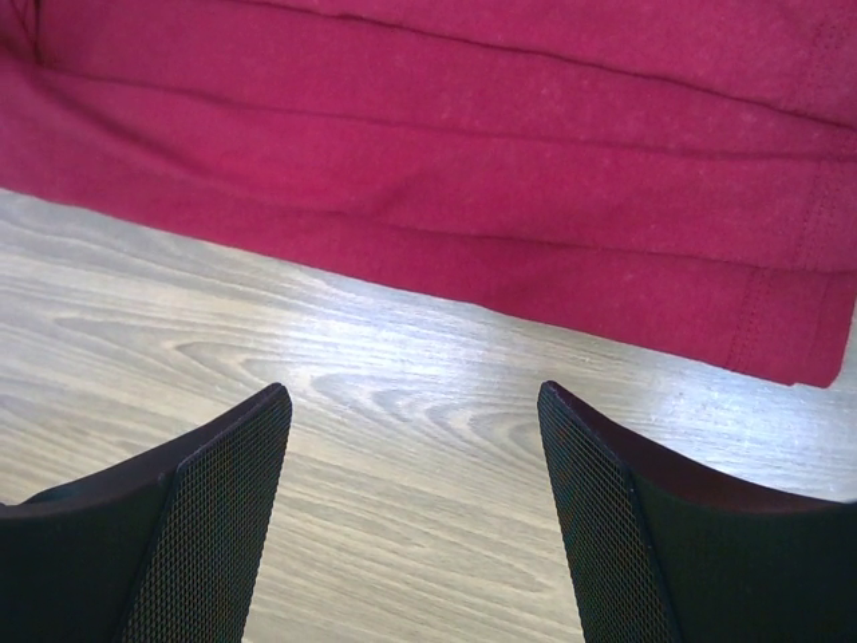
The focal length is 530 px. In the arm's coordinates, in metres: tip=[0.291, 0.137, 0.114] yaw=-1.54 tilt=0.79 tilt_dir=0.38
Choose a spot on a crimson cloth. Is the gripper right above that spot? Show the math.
Crimson cloth: pixel (620, 170)
Spot straight below the gripper: (489, 336)
Offset right in the picture ≈ 0.055 m
Offset up in the picture ≈ 0.071 m
Picture right, in the arm's axes = (cos(yaw), sin(yaw)) = (cos(-1.54), sin(-1.54)) = (0.031, -1.000)
Picture up, in the arm's axes = (-sin(yaw), cos(yaw)) = (1.000, 0.031)
Move = offset right × picture right + offset up × picture up = 0.055 × (0.031, -1.000) + 0.071 × (1.000, 0.031) = (0.073, -0.053) m
New position = tip + move = (0.291, 0.137) + (0.073, -0.053) = (0.364, 0.084) m
Distance to move = √(0.073² + (-0.053)²) = 0.090 m
Lined up (within 0.02 m)? 0.090 ≥ 0.02, so no
